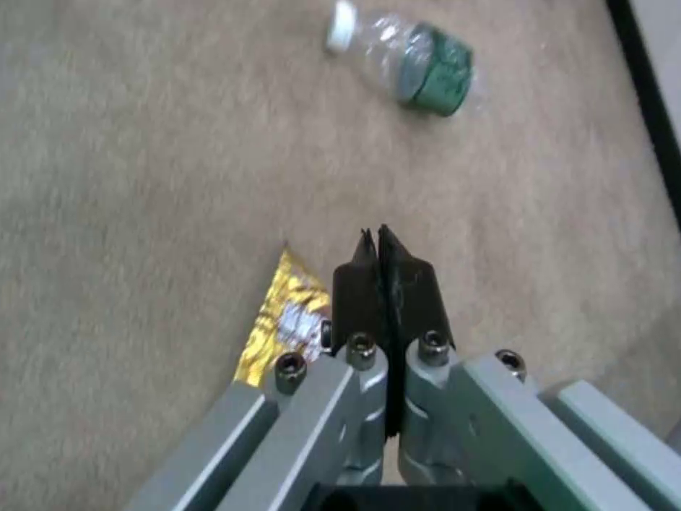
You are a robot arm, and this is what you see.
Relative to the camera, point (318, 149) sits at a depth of 30.5 centimetres.
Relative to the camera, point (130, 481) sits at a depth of 18.7 centimetres.
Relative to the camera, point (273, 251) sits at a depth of 26.1 centimetres.
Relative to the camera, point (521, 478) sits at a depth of 6.5 centimetres.
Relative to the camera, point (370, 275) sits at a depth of 11.7 centimetres.
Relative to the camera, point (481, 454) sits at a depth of 7.6 centimetres.
